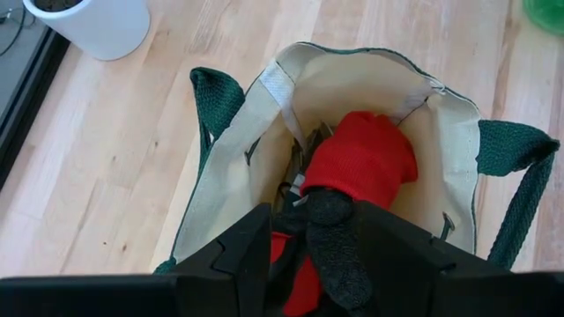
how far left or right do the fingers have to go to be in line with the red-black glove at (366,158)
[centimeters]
right 3.2 centimeters
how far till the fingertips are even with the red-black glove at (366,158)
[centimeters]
approximately 4.2 centimeters
